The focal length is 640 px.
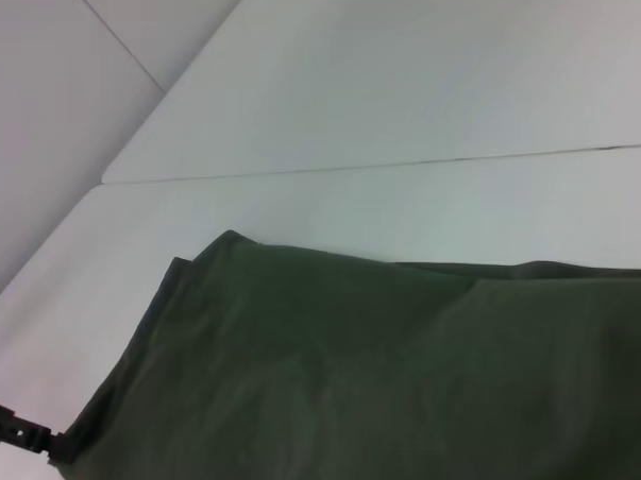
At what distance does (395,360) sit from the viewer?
39.8 cm

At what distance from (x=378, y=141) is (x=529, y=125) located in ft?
0.472

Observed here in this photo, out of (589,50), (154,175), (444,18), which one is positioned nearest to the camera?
(589,50)

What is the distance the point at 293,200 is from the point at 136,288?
192 millimetres

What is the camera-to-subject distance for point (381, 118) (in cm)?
60.2

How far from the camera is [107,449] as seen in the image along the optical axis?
19.13 inches

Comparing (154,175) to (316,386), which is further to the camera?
(154,175)

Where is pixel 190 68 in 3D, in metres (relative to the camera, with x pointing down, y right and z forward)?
(-0.269, -0.203, 1.023)

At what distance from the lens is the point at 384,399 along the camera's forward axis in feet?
1.257

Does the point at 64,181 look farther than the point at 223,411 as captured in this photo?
Yes

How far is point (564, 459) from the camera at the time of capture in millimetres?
294

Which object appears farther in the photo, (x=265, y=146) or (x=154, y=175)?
(x=154, y=175)

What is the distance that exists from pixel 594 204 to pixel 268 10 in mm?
729

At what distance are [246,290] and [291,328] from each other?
0.077 meters

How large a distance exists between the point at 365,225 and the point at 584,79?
19.5 centimetres

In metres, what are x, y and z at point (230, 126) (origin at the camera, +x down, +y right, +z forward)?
(-0.138, -0.110, 0.791)

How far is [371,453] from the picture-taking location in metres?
0.363

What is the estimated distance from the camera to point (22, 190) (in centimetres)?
88.7

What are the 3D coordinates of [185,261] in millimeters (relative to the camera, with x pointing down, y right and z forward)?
(21, -129, 621)

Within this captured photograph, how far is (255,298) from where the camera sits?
0.518 metres

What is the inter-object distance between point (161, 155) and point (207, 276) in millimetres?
338

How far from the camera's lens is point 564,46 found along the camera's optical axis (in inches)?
20.34

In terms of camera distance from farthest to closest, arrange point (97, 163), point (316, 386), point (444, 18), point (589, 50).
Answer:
point (97, 163) > point (444, 18) > point (589, 50) > point (316, 386)
